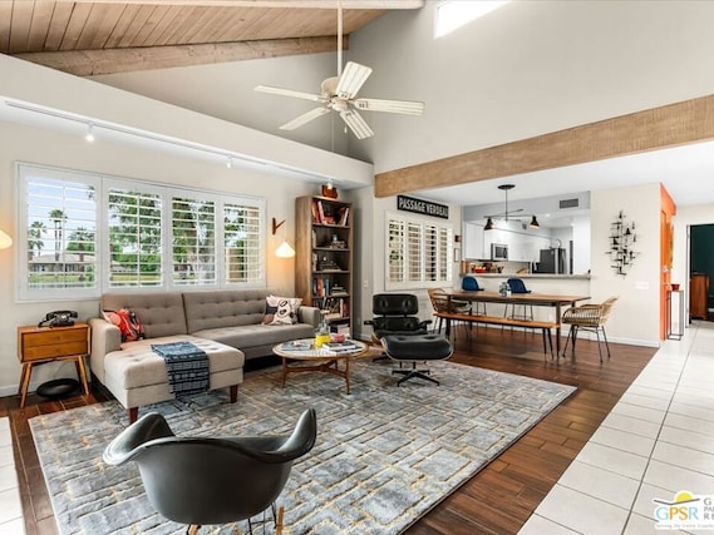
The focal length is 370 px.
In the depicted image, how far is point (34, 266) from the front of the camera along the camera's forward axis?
381cm

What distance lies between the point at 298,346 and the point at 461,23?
4866mm

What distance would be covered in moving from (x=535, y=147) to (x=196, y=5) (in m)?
4.09

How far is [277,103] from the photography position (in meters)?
5.75

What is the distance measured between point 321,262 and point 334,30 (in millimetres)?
3726

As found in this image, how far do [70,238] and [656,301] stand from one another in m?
7.97

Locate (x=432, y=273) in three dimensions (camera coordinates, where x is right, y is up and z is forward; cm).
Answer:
(155, -13, 757)

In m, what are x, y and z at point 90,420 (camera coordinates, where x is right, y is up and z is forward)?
(-2.19, -1.26, 3.12)

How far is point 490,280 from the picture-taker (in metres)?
8.00

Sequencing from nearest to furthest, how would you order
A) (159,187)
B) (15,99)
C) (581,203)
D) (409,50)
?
(15,99) → (159,187) → (409,50) → (581,203)

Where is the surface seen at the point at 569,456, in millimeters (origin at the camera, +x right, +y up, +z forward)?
(1414, -1262, 2438)

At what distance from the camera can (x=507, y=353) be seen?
17.5 feet

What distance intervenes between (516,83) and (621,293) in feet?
13.0

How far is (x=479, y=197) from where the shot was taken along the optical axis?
7430 mm

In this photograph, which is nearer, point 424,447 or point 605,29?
point 424,447

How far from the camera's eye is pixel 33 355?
11.2 ft

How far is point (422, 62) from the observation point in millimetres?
5550

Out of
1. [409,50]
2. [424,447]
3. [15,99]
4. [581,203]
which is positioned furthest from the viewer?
[581,203]

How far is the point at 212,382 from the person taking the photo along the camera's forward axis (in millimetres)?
3304

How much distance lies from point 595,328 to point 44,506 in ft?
20.4

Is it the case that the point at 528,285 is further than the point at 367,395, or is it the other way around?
the point at 528,285

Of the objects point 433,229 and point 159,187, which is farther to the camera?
point 433,229

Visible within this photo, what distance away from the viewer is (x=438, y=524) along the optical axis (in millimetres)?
1812
